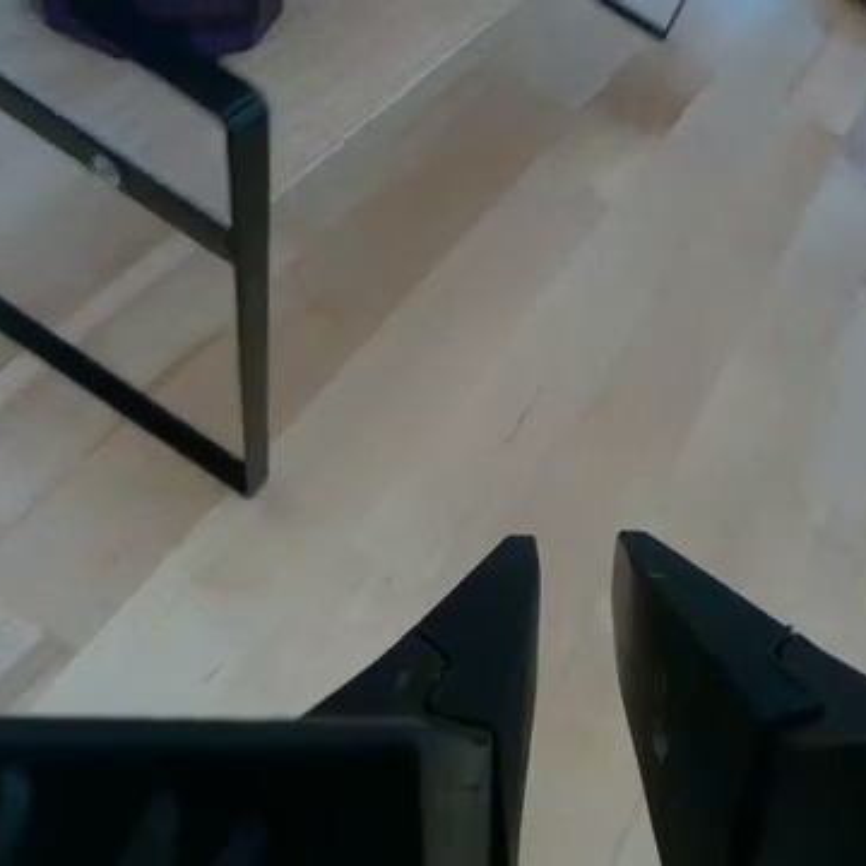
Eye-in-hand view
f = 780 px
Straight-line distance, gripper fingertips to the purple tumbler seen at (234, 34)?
162 mm
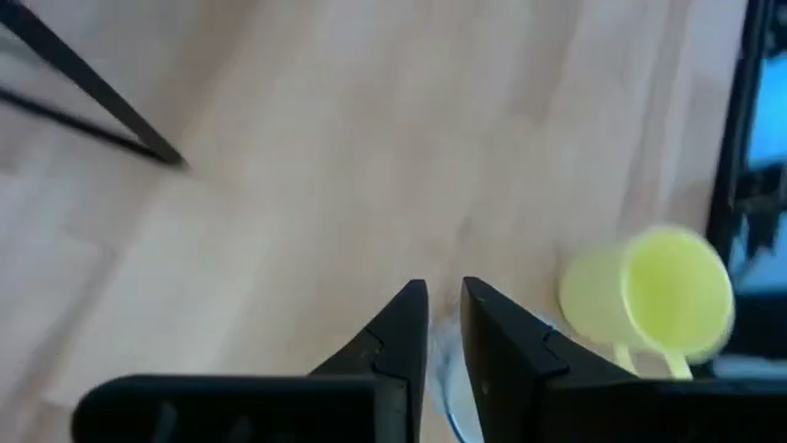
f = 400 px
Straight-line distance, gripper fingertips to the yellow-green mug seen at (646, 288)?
286 mm
